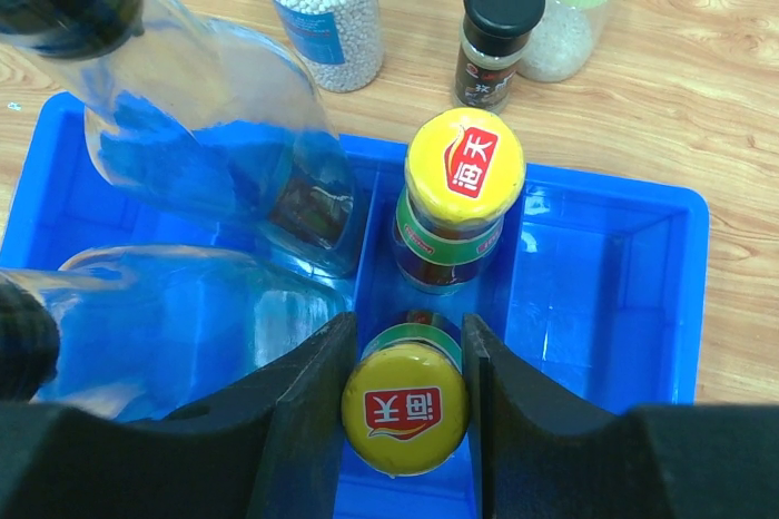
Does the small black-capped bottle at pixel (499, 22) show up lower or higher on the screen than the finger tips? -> higher
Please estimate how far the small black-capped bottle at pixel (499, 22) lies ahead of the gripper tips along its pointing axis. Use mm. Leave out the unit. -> 158
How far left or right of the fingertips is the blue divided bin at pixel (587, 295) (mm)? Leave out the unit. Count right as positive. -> +112
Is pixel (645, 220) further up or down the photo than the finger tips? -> up
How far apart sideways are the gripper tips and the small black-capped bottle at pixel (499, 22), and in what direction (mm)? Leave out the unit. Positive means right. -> +40
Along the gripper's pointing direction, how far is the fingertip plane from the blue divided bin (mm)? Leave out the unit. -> 109
